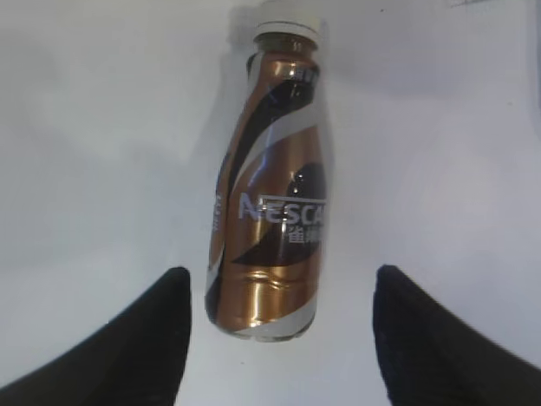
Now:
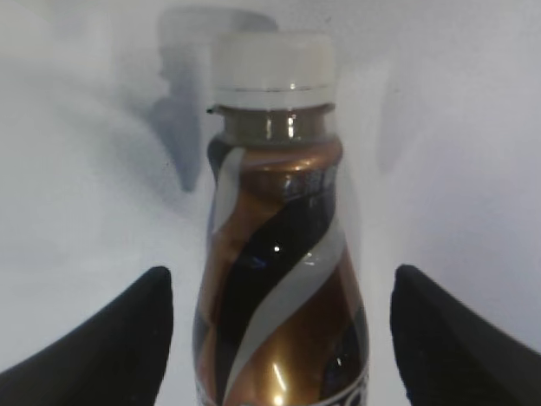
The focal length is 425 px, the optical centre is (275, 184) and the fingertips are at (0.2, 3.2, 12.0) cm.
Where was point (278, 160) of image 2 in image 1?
[283, 58]
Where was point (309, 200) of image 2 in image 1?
[294, 85]
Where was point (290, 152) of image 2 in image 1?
[289, 55]
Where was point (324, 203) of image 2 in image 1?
[304, 91]
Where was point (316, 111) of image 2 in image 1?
[308, 44]
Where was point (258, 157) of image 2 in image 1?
[272, 55]
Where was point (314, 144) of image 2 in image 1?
[303, 55]
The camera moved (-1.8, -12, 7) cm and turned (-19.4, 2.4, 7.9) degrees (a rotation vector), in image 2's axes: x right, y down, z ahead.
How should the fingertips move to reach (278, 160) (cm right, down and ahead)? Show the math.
Match in image 1: (283, 58)
Lens distortion: small
With the camera's turn undone = (283, 58) rotated by (19.4, -2.4, -7.9) degrees = (233, -122)
Shift in y = -122 - 160 = -282 px
Pixels from centre = -122 - 184 = -306 px
Depth = (focal length * move down - pixels from centre * move ahead) / shift = (425 * (-12) - (-306) * 7) / (-282) = (-5100 - (-2142)) / (-282) = -2958 / (-282) = 10.5 cm
Right of the camera = (x - centre x) * depth / focal length = (278 - 275) * 10.5 / 425 = 0.1 cm
Down from the camera = (y - centre y) * depth / focal length = (160 - 184) * 10.5 / 425 = -0.6 cm
Offset = (right, down, depth) - fingertips = (0.1, -0.6, 10.5) - (0.2, 3.2, 12.0) = (-0.1, -3.8, -1.5) cm
Is that point where the fingertips would close? no
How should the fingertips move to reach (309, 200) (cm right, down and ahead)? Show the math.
Match in image 1: (294, 85)
Lens distortion: small
With the camera's turn undone = (294, 85) rotated by (19.4, -2.4, -7.9) degrees = (251, -87)
Shift in y = -87 - 200 = -287 px
Pixels from centre = -87 - 184 = -271 px
Depth = (focal length * move down - pixels from centre * move ahead) / shift = (425 * (-12) - (-271) * 7) / (-287) = (-5100 - (-1897)) / (-287) = -3203 / (-287) = 11.2 cm
Right of the camera = (x - centre x) * depth / focal length = (309 - 275) * 11.2 / 425 = 0.9 cm
Down from the camera = (y - centre y) * depth / focal length = (200 - 184) * 11.2 / 425 = 0.4 cm
Offset = (right, down, depth) - fingertips = (0.9, 0.4, 11.2) - (0.2, 3.2, 12.0) = (0.7, -2.8, -0.8) cm
Is that point where the fingertips would close? no
